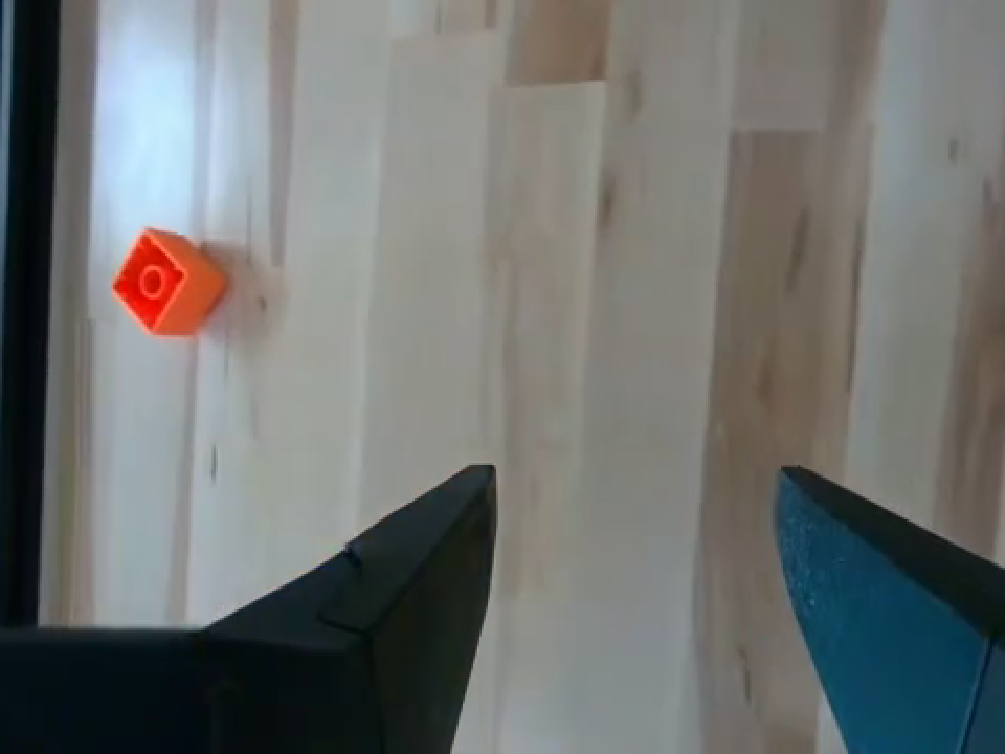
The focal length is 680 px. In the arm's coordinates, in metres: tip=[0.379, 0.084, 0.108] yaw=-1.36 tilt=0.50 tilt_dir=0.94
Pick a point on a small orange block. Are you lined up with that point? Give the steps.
Small orange block: pixel (168, 285)
Going straight down, the gripper lands at: (741, 448)
Error right in the image: about -0.222 m
Error up in the image: about 0.063 m
Image right, in the arm's axes = (cos(yaw), sin(yaw)) = (cos(-1.36), sin(-1.36)) = (0.209, -0.978)
Image up, in the arm's axes = (-sin(yaw), cos(yaw)) = (0.978, 0.209)
Move = error right * image right + error up * image up = -0.222 * (0.209, -0.978) + 0.063 * (0.978, 0.209) = (0.015, 0.230) m
Goal = tip + move = (0.379, 0.084) + (0.015, 0.230) = (0.394, 0.314) m
Distance to move = sqrt(0.015^2 + 0.230^2) = 0.230 m
Lined up (within 0.02 m)? 0.230 >= 0.02, so no
